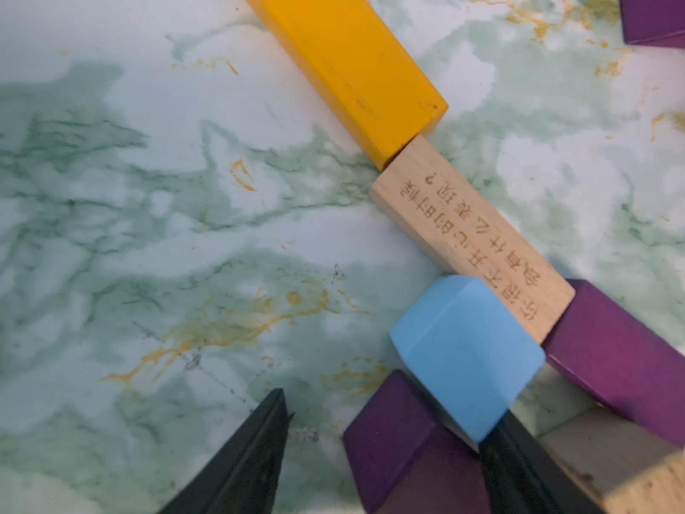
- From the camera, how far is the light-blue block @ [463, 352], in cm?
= 8.0
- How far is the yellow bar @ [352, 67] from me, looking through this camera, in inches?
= 3.7
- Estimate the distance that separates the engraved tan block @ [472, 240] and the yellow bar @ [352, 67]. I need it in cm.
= 6.7
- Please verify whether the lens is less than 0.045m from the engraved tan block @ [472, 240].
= nope
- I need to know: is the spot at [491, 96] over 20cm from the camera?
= nope
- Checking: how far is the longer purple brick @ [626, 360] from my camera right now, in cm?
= 9.2
